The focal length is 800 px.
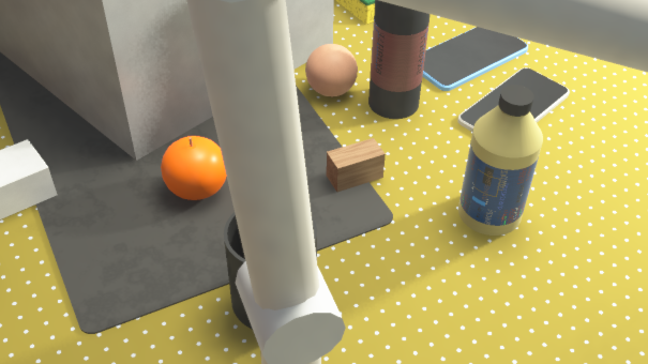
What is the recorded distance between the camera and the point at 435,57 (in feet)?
3.274

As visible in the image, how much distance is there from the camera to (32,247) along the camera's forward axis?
780 millimetres

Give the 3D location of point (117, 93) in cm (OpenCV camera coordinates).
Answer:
(-20.5, -8.8, 81.1)

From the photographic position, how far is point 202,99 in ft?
2.925

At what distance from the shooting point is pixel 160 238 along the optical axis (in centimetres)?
78.7

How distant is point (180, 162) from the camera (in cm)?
78.4

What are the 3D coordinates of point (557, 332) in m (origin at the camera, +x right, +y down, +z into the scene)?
(0.213, 0.137, 0.714)

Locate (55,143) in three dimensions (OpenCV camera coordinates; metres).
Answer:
(-0.289, -0.041, 0.882)

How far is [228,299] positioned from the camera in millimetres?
738

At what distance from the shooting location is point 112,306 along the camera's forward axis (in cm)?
72.9

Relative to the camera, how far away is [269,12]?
324mm

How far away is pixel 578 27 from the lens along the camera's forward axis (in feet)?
1.088
